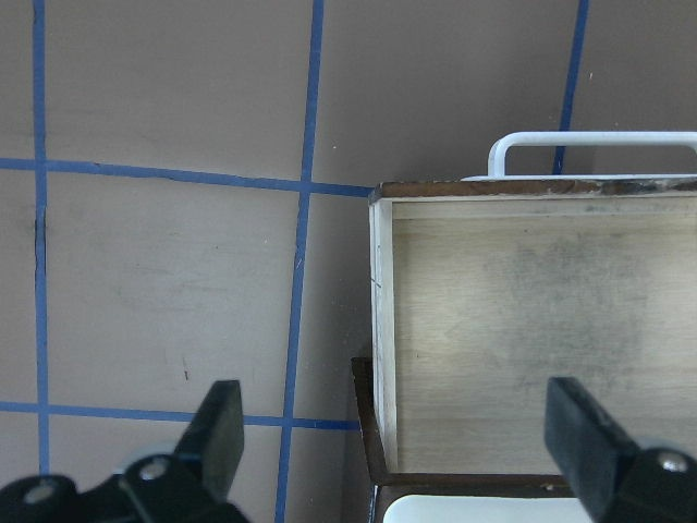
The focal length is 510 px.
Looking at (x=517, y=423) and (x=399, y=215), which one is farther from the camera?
(x=517, y=423)

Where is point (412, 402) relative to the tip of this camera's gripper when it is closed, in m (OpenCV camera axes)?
(0.030, 0.068, 0.224)

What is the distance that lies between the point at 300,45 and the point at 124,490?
0.432 metres

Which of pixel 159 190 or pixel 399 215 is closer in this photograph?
pixel 399 215

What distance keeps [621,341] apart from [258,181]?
335 millimetres

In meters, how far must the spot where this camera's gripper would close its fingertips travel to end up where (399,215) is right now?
0.200

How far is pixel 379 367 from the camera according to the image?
353 millimetres

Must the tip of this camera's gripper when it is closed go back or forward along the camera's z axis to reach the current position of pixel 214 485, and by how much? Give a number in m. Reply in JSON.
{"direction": "back", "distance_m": 0.045}

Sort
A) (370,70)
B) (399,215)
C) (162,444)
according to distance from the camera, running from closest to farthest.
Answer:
1. (399,215)
2. (370,70)
3. (162,444)

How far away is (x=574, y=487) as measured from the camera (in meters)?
0.124

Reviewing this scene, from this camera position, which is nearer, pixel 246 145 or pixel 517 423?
pixel 517 423

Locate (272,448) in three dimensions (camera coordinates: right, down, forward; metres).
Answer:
(-0.086, 0.191, 0.517)

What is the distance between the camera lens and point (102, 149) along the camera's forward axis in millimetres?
460

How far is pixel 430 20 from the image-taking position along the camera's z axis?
45.9cm

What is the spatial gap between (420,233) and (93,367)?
347 millimetres

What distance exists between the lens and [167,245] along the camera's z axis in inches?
18.81

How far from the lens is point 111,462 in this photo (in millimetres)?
509

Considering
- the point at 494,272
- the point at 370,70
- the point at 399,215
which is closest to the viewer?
the point at 399,215

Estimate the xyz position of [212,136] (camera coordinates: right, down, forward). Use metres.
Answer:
(-0.131, -0.113, 0.464)

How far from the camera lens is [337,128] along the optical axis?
47.0 cm

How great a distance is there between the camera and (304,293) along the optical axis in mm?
494

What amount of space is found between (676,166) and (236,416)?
517 millimetres

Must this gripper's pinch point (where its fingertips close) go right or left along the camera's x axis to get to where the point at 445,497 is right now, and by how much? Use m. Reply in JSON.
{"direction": "right", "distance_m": 0.041}

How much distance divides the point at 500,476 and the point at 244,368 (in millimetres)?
276

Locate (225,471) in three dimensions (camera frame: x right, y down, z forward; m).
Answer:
(-0.033, 0.053, 0.127)

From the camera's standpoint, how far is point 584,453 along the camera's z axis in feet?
0.384

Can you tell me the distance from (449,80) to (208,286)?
297 millimetres
